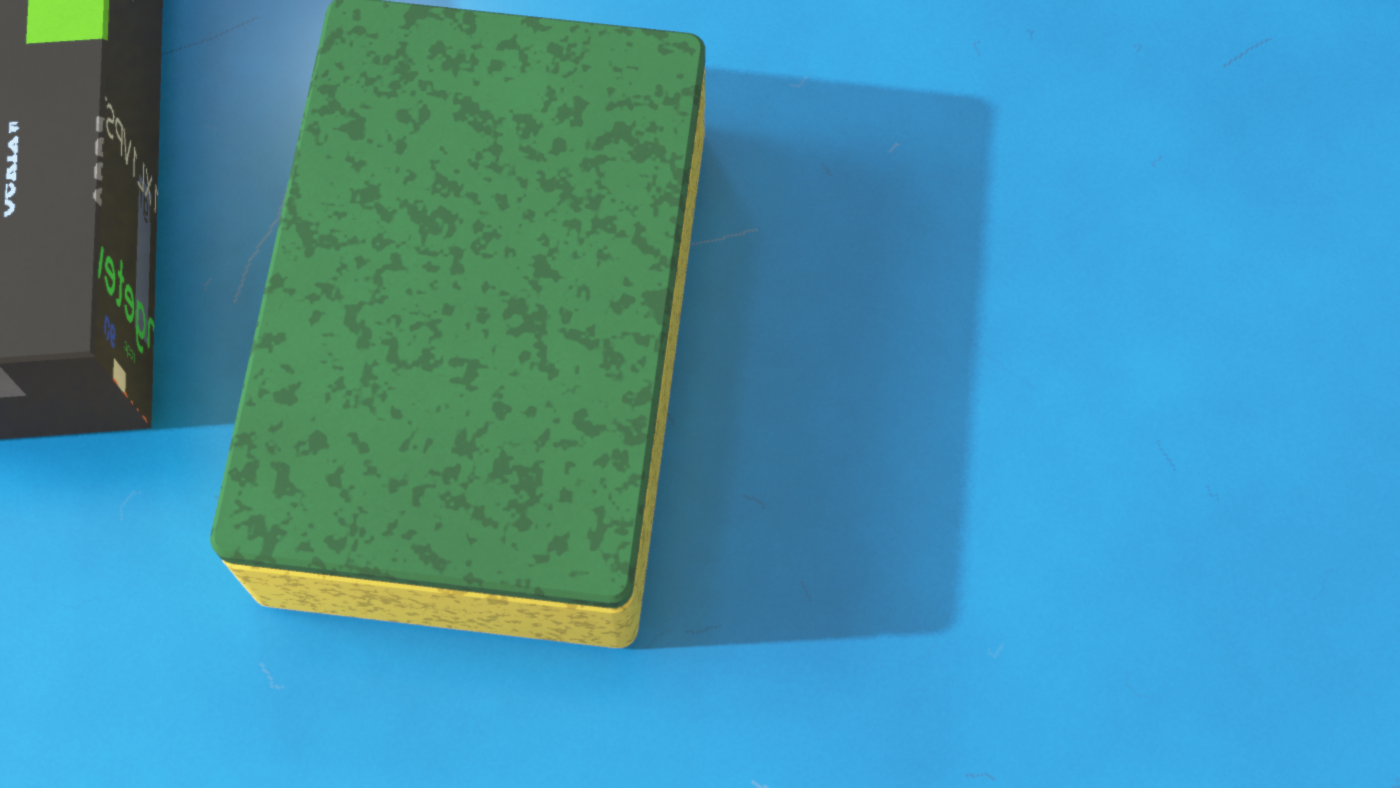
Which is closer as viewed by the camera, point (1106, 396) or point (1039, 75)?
point (1106, 396)

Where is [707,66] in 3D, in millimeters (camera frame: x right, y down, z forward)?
(2, -70, 404)

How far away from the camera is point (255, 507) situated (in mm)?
330

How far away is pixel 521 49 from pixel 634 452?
0.279ft

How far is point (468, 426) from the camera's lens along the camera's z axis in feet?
1.101

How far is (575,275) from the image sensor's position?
34.6 centimetres

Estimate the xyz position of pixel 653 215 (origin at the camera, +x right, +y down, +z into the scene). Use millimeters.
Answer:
(-9, -33, 350)

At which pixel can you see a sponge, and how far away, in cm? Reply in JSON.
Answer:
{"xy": [470, 325], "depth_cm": 34.2}

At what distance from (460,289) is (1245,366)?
15.8 cm

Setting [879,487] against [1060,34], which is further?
[1060,34]

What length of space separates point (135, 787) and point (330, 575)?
6.0cm

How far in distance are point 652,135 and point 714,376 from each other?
5.2 centimetres

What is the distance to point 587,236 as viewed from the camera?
13.74 inches

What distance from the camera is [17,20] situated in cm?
36.2

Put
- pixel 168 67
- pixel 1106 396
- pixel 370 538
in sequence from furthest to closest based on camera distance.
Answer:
1. pixel 168 67
2. pixel 1106 396
3. pixel 370 538

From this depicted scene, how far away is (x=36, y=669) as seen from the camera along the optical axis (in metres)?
0.357

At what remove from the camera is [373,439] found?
1.097 feet

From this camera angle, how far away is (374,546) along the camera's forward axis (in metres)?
0.327
